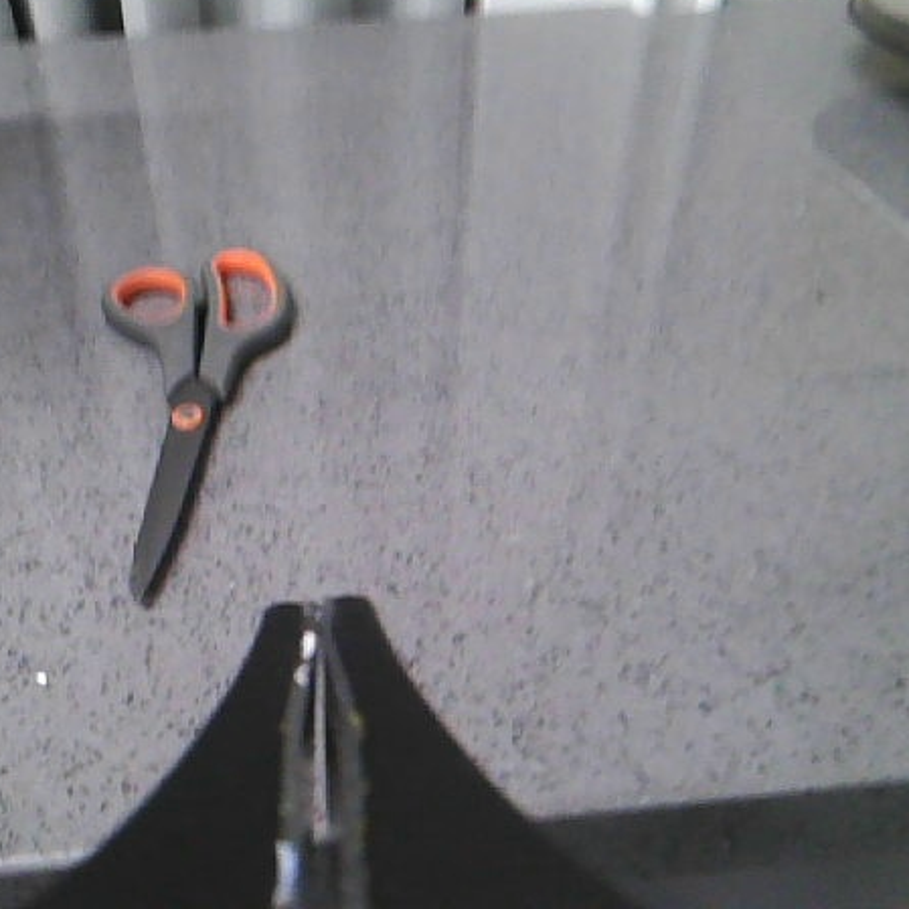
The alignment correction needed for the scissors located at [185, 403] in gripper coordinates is 5 cm to the left and 6 cm down.
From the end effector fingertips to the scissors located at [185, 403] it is 25 cm.
